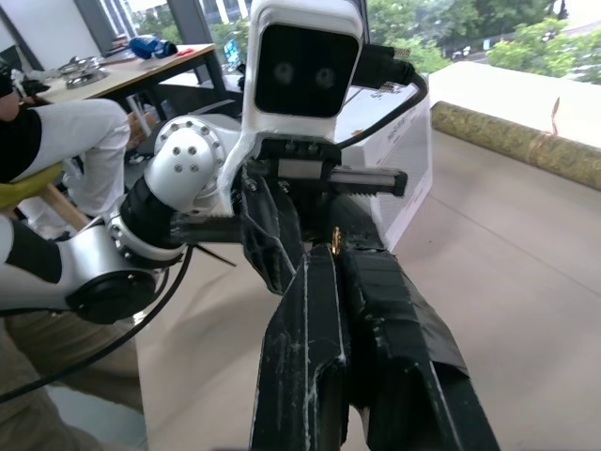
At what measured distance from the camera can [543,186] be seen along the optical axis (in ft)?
1.438

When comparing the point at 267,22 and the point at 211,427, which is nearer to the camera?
the point at 267,22

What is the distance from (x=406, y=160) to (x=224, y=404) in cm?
29.2

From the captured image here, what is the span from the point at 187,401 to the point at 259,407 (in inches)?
12.12

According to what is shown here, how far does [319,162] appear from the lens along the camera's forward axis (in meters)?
0.162

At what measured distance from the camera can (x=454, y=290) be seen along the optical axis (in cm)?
34.9

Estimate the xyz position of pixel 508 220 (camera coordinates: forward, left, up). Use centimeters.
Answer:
(40.7, -23.6, 0.3)

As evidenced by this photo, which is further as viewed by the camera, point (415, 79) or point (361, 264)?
point (415, 79)

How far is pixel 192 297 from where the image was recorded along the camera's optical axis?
1.385ft

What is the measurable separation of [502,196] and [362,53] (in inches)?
13.78

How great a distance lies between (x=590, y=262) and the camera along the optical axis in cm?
33.9

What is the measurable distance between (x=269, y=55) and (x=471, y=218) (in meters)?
0.352

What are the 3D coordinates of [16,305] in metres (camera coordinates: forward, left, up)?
(0.262, 0.199, -0.059)

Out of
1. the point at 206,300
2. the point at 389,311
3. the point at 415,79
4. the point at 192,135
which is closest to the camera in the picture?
the point at 389,311

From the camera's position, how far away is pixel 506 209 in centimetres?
42.0

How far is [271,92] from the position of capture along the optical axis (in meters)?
0.162

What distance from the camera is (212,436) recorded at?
0.292 metres

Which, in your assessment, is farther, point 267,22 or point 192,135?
point 192,135

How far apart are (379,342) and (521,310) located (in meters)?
0.321

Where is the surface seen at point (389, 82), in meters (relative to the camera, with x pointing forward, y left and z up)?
(0.180, -0.046, 0.069)

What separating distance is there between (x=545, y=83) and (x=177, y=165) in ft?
2.196

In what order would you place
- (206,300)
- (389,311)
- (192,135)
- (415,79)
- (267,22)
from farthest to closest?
(206,300) → (192,135) → (415,79) → (267,22) → (389,311)

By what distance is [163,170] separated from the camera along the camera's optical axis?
0.840 feet
